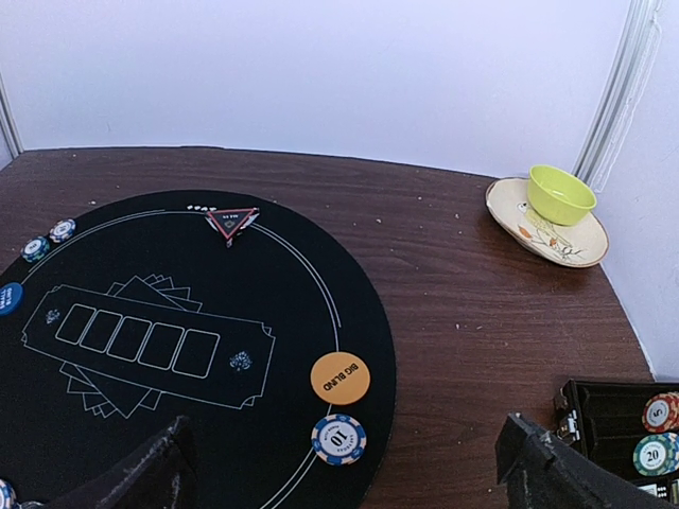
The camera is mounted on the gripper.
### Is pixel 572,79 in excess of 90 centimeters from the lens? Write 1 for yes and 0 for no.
0

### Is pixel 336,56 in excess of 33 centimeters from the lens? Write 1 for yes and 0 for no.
1

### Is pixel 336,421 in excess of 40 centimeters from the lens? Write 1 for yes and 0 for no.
0

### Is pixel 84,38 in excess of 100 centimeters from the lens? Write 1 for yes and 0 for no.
0

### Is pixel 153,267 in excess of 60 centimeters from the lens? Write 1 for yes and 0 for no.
0

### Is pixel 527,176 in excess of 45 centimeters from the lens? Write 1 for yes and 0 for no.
1

